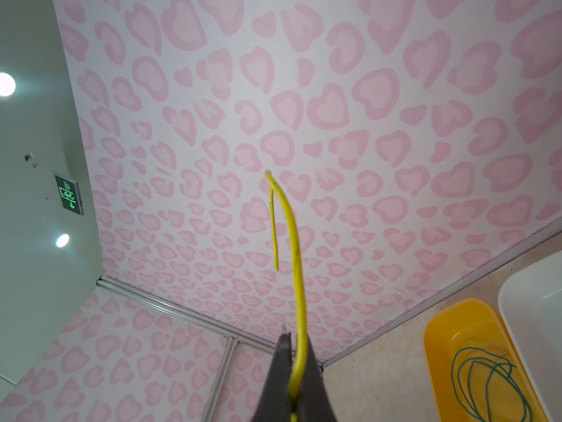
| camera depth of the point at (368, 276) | 63 centimeters |
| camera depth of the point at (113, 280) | 94 centimeters |
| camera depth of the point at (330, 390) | 85 centimeters |
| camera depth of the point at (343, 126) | 41 centimeters |
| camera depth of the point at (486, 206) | 43 centimeters |
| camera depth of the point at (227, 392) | 87 centimeters |
